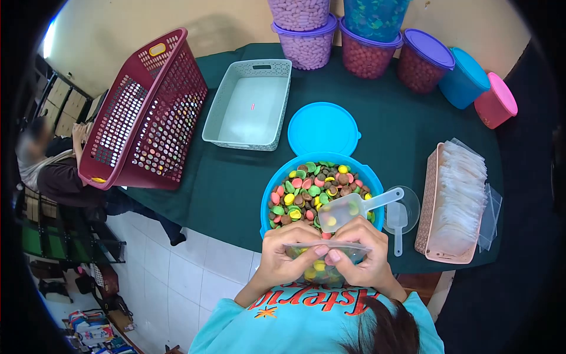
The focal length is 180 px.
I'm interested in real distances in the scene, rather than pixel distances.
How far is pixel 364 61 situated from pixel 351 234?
0.535 m

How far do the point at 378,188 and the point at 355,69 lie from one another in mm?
451

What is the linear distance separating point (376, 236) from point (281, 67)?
578mm

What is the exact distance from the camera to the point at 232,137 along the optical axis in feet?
1.763

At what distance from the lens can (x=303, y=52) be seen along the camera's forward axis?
0.490m

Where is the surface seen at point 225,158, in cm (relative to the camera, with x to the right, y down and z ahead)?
(-19.7, -4.0, 55.0)

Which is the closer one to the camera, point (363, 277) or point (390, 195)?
point (363, 277)

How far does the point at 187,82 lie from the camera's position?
486mm

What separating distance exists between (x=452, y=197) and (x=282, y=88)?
61.8 centimetres

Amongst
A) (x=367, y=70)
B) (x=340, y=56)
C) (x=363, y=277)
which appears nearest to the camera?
(x=363, y=277)

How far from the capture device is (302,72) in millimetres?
578

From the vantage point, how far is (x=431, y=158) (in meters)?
0.401

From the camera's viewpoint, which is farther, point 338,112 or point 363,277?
point 338,112

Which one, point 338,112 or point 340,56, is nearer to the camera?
point 338,112

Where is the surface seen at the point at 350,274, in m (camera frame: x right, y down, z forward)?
(0.069, 0.113, 0.167)

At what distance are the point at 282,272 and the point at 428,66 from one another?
667 mm

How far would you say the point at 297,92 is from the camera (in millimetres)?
568

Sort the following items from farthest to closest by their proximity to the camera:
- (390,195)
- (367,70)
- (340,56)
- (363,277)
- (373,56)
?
(340,56), (367,70), (373,56), (390,195), (363,277)

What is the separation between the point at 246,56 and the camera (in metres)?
0.671

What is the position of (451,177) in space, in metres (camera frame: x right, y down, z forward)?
(0.434, 0.015, 0.332)

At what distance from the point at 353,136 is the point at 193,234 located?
1390 millimetres

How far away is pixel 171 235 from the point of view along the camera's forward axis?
3.606 feet

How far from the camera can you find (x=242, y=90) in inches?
23.49
